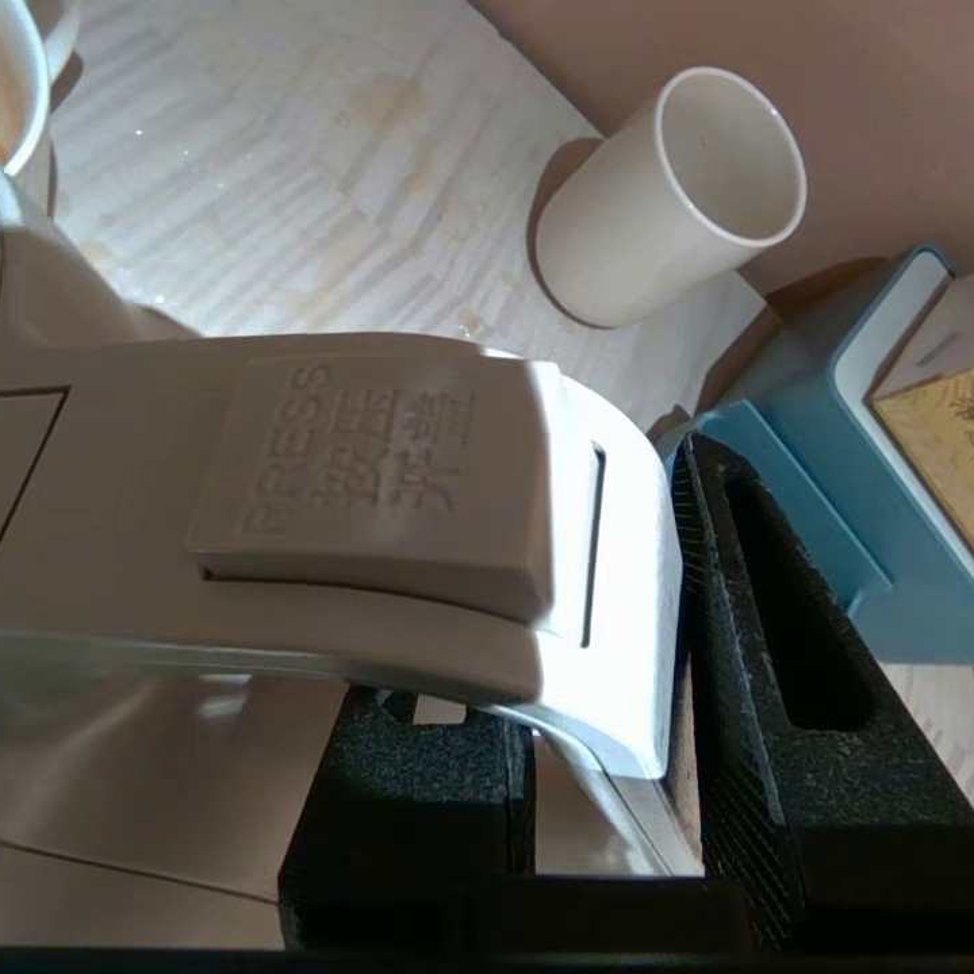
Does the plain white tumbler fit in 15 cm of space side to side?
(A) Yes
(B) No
A
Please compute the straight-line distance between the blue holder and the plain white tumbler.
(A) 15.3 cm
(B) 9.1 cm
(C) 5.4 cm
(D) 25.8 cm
A
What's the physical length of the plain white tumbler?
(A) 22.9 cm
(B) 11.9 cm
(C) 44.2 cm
B
